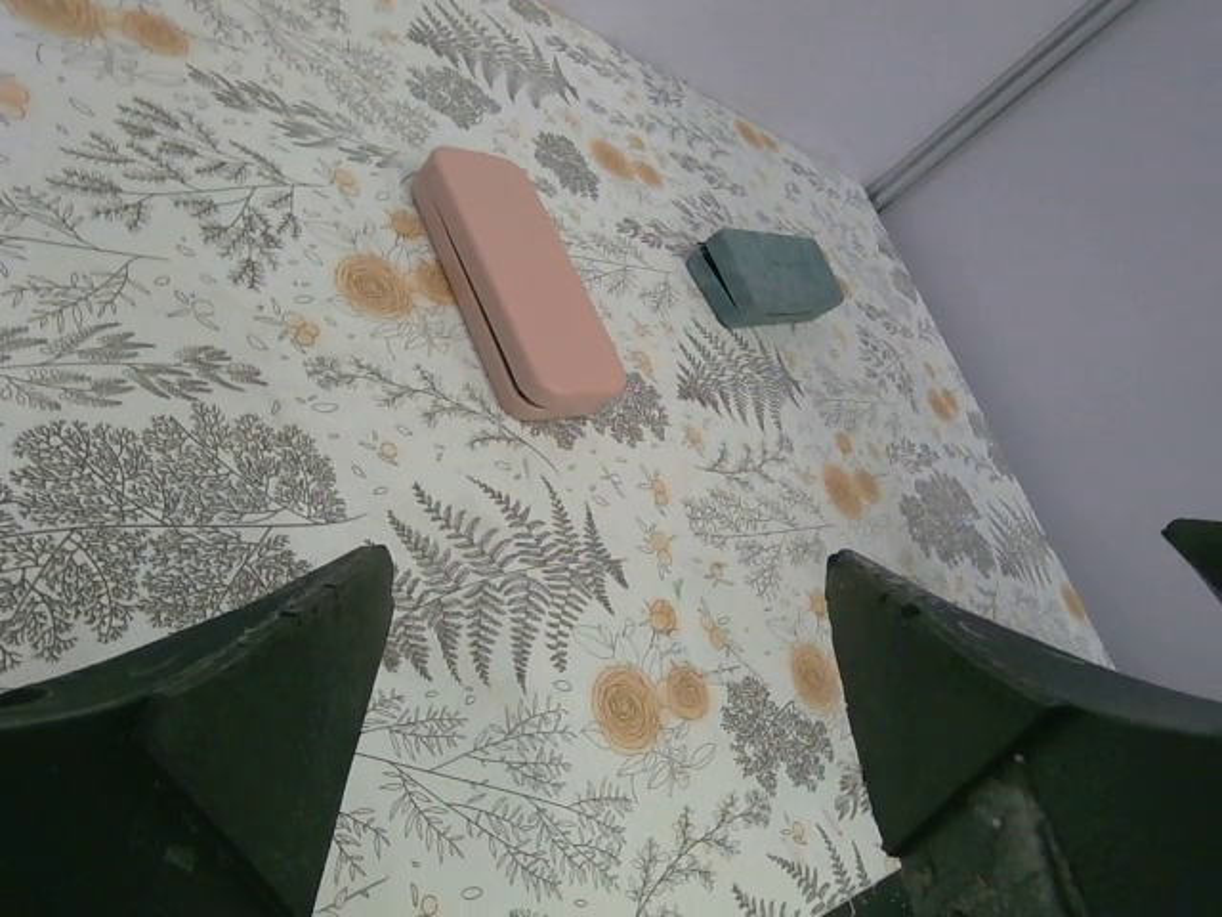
How much does the pink case at (537, 329) measure along its longest side? Round it. Answer in a sentence. -> I'd put the pink case at (537, 329) at 16 centimetres.
From this vantage point, how far off is the pink case at (537, 329)? Round it. Tell me briefly. -> 38 centimetres or so.
